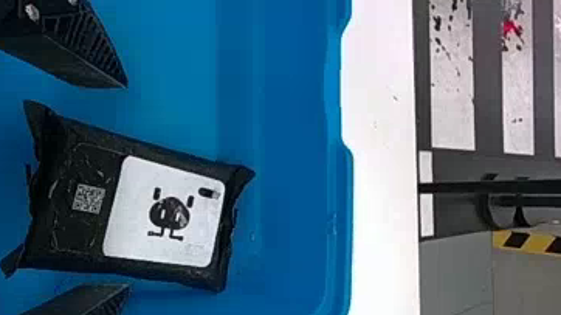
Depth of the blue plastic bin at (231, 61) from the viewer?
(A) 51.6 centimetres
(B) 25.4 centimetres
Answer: (B) 25.4 centimetres
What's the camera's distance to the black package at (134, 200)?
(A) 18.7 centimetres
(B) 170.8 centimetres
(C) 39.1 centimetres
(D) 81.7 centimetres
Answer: (A) 18.7 centimetres
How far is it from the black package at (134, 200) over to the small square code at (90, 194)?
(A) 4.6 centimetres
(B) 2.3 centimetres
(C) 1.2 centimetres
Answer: (B) 2.3 centimetres
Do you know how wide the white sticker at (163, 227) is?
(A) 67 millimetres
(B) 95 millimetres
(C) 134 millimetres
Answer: (A) 67 millimetres
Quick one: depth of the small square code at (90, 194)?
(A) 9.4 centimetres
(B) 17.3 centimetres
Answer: (B) 17.3 centimetres
